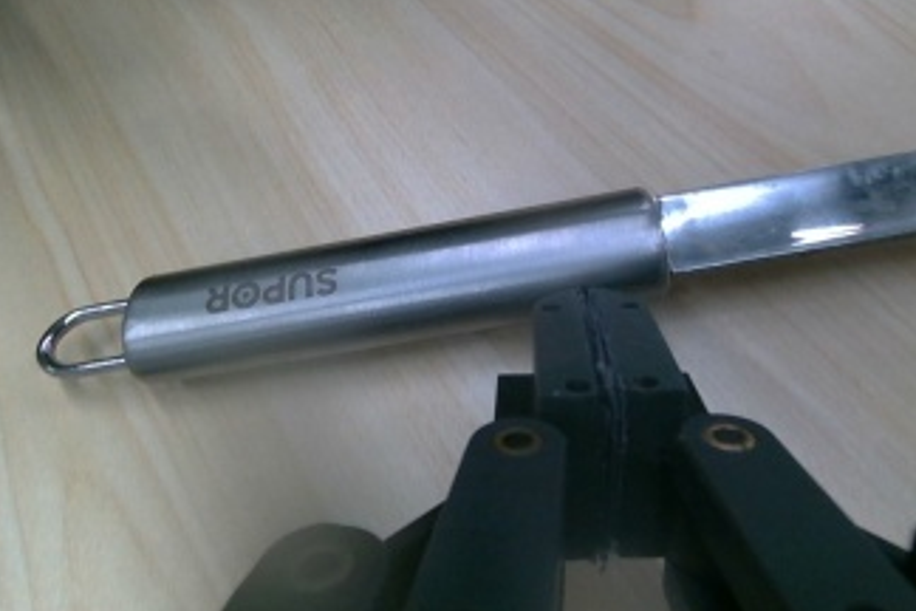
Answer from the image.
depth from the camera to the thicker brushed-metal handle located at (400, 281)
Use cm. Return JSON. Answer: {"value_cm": 11.1}
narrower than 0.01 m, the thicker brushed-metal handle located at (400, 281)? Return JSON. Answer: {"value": false}
